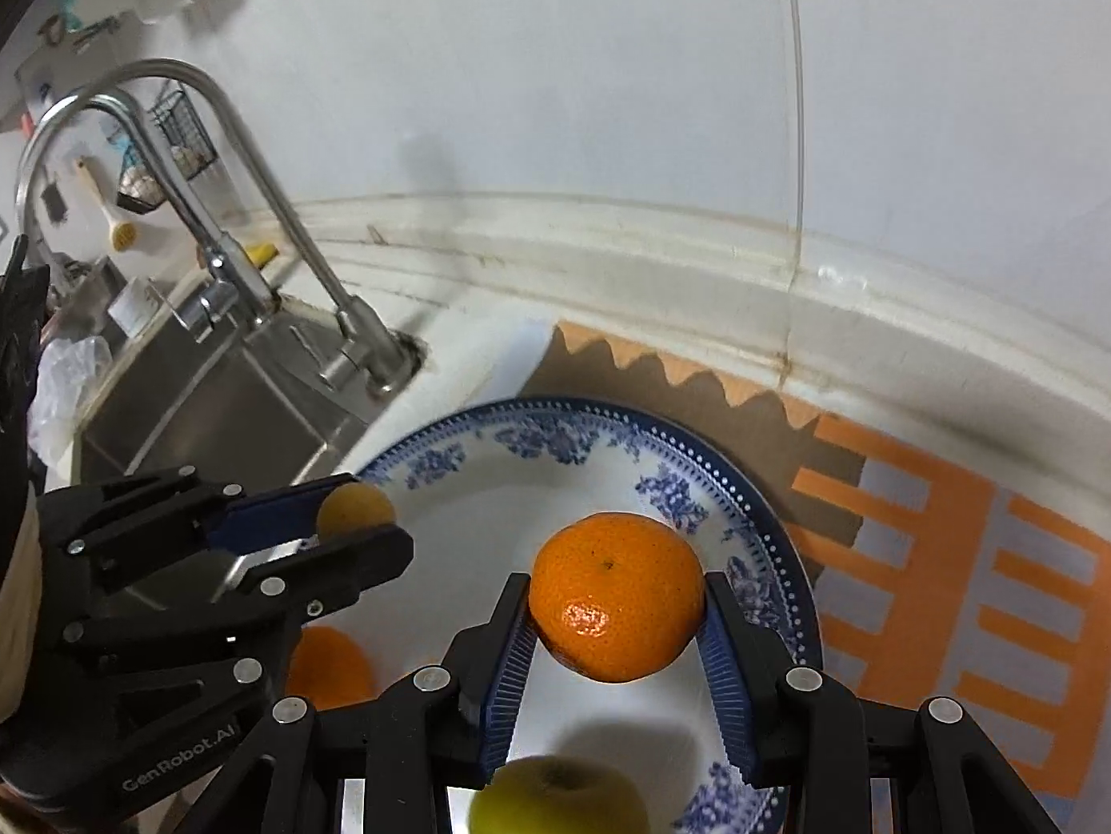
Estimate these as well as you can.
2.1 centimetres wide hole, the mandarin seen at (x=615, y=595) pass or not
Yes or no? no
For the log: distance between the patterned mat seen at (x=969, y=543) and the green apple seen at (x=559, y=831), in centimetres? 16.4 centimetres
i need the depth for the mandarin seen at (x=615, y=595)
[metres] 0.098 metres
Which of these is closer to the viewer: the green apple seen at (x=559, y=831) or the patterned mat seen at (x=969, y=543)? the green apple
